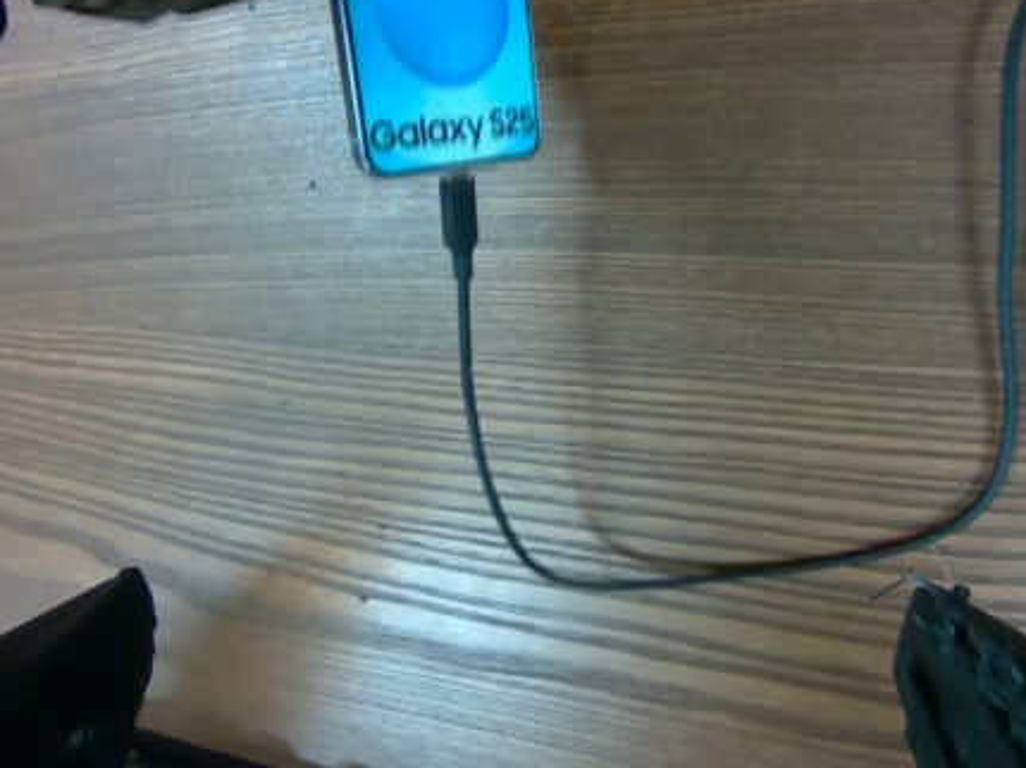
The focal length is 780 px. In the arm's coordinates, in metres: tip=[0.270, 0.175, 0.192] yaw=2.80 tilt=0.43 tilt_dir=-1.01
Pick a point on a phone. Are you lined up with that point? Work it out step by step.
Phone: at (430, 13)
Going straight down, the gripper lands at: (717, 344)
Error right in the image ≈ -0.082 m
Error up in the image ≈ 0.107 m
Image right, in the arm's axes = (cos(yaw), sin(yaw)) = (cos(2.80), sin(2.80)) = (-0.942, 0.335)
Image up, in the arm's axes = (-sin(yaw), cos(yaw)) = (-0.335, -0.942)
Move = error right × image right + error up × image up = -0.082 × (-0.942, 0.335) + 0.107 × (-0.335, -0.942) = (0.041, -0.128) m
New position = tip + move = (0.270, 0.175) + (0.041, -0.128) = (0.311, 0.047) m
Distance to move = √(0.041² + (-0.128)²) = 0.134 m
Lined up (within 0.02 m)? 0.134 ≥ 0.02, so no
